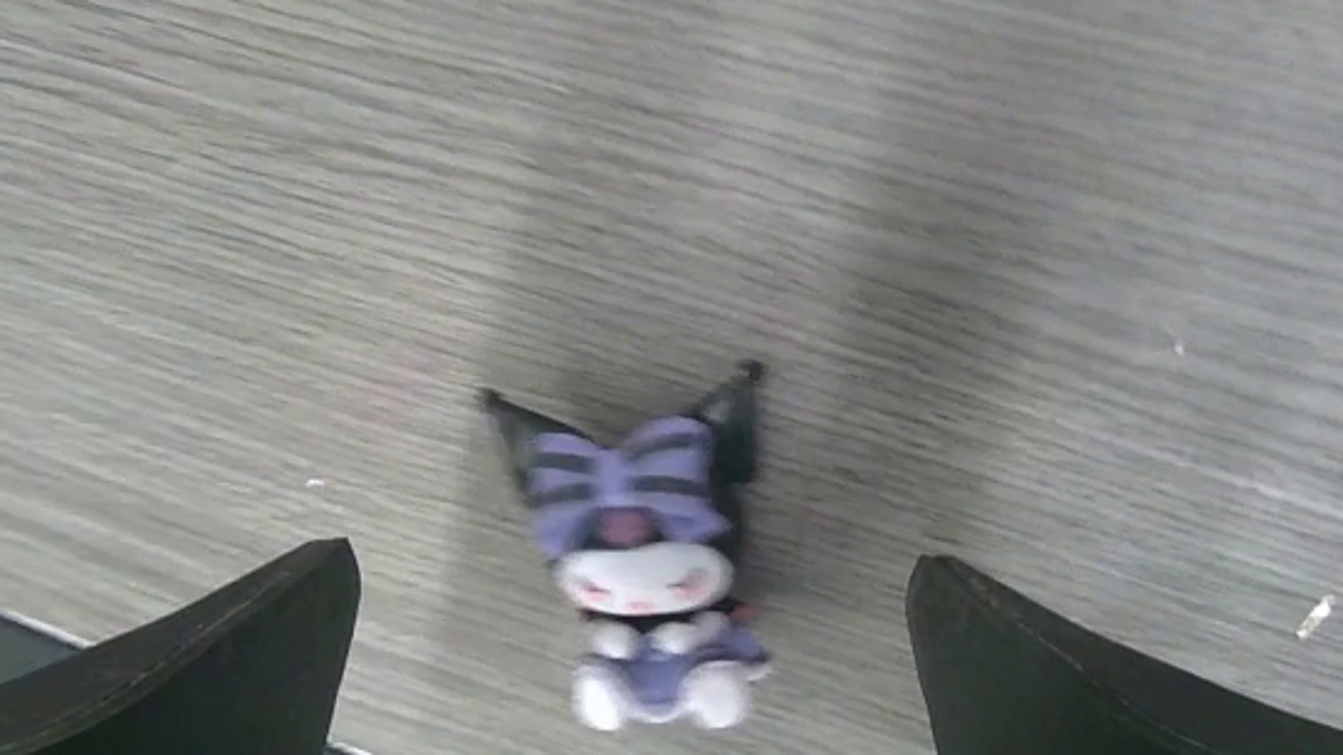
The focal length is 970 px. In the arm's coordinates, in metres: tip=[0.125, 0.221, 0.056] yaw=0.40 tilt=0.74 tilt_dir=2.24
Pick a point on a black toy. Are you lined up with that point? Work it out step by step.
Black toy: pixel (636, 518)
Going straight down, the gripper lands at: (638, 565)
Offset right in the picture: about -0.001 m
Offset up in the picture: about 0.008 m
Picture right, in the arm's axes = (cos(yaw), sin(yaw)) = (cos(0.40), sin(0.40)) = (0.921, 0.389)
Picture up, in the arm's axes = (-sin(yaw), cos(yaw)) = (-0.389, 0.921)
Move = offset right * picture right + offset up * picture up = -0.001 * (0.921, 0.389) + 0.008 * (-0.389, 0.921) = (-0.004, 0.007) m
Target = tip + move = (0.125, 0.221) + (-0.004, 0.007) = (0.121, 0.228) m
Length of the move = sqrt((-0.004)^2 + 0.007^2) = 0.008 m
Lined up (within 0.02 m)? 0.008 < 0.02, so yes
